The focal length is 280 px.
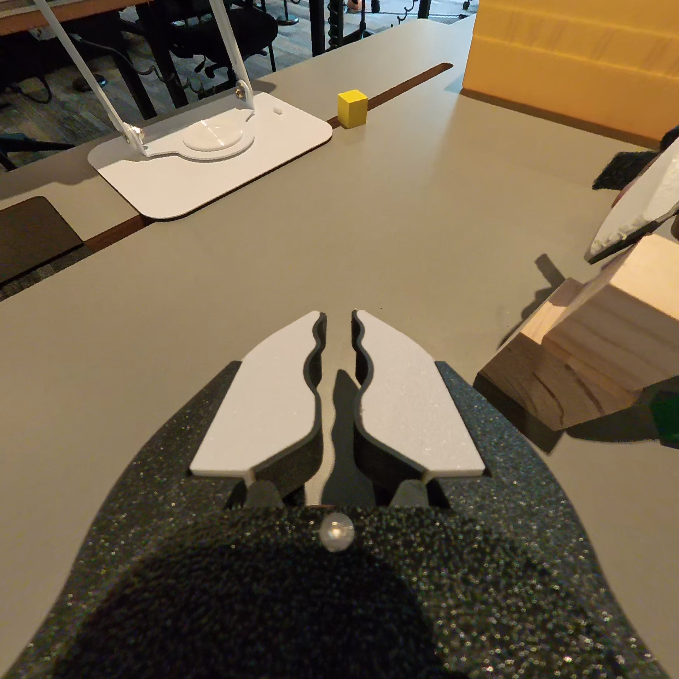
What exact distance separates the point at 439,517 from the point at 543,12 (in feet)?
1.583

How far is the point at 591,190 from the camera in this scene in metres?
0.271

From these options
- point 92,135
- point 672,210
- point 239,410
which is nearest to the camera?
point 239,410

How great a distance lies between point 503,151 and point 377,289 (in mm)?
239

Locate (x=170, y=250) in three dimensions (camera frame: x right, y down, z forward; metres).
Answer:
(-0.139, -0.073, 0.234)

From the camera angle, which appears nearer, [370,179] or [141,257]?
[141,257]

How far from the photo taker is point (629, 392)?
0.120 m

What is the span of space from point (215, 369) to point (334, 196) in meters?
0.193

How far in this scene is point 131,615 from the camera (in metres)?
0.041

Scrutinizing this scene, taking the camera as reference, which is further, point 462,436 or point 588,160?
point 588,160

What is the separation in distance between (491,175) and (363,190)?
0.432ft

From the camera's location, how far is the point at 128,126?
10.70 inches

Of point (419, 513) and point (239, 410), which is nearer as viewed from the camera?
point (419, 513)

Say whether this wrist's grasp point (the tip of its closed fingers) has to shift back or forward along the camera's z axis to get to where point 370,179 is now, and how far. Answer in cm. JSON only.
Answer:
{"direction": "forward", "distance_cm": 13.9}

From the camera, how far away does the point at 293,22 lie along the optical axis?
2.952 metres

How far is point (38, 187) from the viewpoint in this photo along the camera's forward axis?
0.906 feet

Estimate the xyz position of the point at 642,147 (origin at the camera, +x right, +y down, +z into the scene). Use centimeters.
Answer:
(32.8, -20.8, 30.9)

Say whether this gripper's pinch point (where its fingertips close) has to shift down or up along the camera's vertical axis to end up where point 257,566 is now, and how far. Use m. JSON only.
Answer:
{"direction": "down", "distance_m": 0.046}

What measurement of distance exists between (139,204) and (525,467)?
331 millimetres

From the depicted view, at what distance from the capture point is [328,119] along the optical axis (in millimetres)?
344

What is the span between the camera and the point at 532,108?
0.355m

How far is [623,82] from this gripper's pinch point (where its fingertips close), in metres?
0.422

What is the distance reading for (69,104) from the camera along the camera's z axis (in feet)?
6.858

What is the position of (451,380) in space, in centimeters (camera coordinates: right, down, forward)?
(3.5, 1.3, 9.0)

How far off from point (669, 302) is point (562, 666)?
116 millimetres

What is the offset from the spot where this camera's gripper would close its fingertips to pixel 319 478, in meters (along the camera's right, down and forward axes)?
(-0.010, 0.083, 0.006)

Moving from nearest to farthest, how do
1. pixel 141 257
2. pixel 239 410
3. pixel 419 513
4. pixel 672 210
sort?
pixel 419 513
pixel 239 410
pixel 672 210
pixel 141 257
